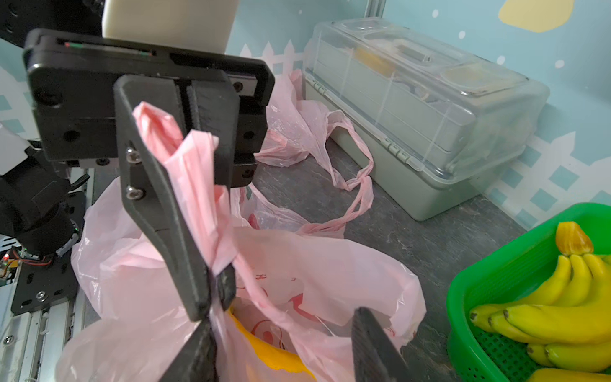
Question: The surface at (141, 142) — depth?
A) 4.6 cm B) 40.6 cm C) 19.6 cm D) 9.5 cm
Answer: D

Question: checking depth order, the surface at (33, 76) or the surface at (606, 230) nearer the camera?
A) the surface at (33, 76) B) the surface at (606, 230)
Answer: A

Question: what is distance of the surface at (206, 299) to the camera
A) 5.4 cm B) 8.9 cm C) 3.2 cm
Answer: B

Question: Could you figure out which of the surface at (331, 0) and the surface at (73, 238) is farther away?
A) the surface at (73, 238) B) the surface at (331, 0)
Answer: B

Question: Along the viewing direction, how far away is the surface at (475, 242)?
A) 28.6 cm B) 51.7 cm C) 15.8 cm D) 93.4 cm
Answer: B

